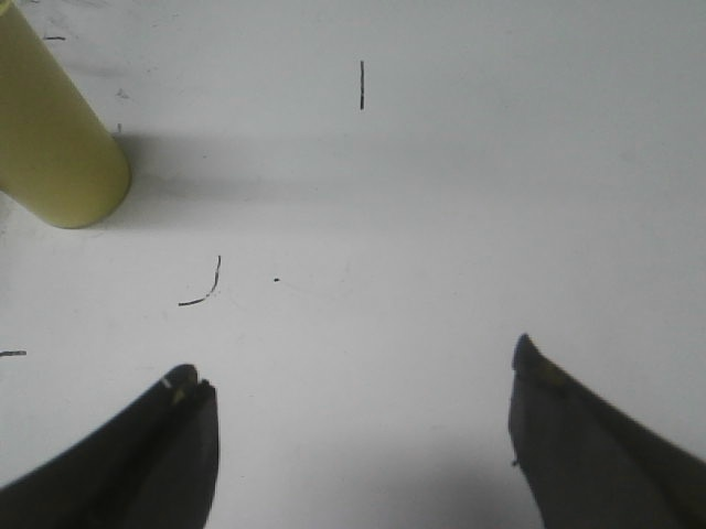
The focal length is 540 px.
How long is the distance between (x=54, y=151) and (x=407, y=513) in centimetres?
25.0

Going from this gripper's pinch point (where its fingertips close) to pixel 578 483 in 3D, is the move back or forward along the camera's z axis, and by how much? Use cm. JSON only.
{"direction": "back", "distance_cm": 3.1}

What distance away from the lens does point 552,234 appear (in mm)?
333

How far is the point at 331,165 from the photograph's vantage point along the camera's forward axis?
34.7 centimetres

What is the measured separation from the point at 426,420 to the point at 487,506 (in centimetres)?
5.1

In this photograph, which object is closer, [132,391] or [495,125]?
[132,391]

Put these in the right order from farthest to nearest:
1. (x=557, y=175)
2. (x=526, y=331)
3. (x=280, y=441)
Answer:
(x=557, y=175) > (x=526, y=331) > (x=280, y=441)

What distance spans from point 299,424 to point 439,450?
76 mm

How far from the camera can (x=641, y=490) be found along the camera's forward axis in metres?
0.067

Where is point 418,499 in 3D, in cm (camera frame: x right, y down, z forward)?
(3.5, 12.8, 28.1)

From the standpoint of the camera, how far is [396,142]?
354 mm

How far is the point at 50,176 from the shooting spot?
275 millimetres

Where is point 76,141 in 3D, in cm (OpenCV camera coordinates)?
(-13.6, -5.5, 27.3)

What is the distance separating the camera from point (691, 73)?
377mm

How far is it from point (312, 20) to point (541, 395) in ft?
1.147

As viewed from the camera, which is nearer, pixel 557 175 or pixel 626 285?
pixel 626 285

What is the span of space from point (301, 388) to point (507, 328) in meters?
0.122

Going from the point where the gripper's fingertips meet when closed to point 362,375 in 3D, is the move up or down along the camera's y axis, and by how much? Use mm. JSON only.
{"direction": "down", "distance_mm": 37}

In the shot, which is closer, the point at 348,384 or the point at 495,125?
the point at 348,384

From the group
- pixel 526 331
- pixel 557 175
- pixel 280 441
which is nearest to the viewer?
pixel 280 441

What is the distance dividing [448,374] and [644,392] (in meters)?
0.108

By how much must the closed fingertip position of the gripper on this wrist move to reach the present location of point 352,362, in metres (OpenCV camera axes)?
(-0.001, 0.030, 0.188)

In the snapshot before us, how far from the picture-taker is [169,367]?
0.301 metres

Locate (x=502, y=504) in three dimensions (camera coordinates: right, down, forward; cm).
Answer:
(7.9, 13.0, 28.2)

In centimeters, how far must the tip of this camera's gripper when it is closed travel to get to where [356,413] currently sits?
18.7

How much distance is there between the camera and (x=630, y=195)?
1.125ft

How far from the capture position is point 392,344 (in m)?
0.308
